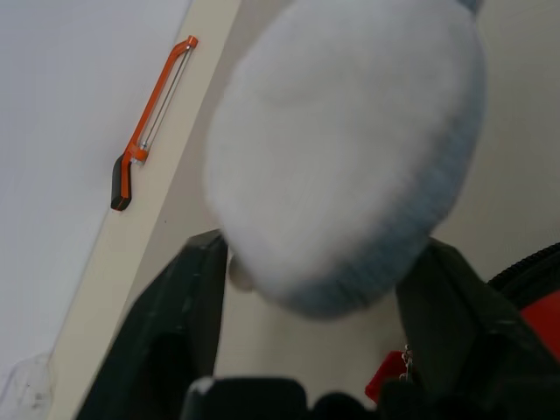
depth of the spot at 285,181
Answer: 70mm
When you look at this picture and think about how far things are from the camera, which would you say is nearer, the spot at 97,141 or the spot at 410,386?
Answer: the spot at 410,386
Length of the straight line joining the spot at 462,129 and the spot at 234,222?
Answer: 48mm
If you measured straight from the spot at 410,386 to the spot at 347,263 with a ruler, what would you get?
Answer: 24mm
What is the Euclidean distance between the spot at 97,141 and the spot at 367,120?
Answer: 587mm
is the spot at 234,222 closer than 100mm to the camera
Reply YES or NO.
Answer: YES
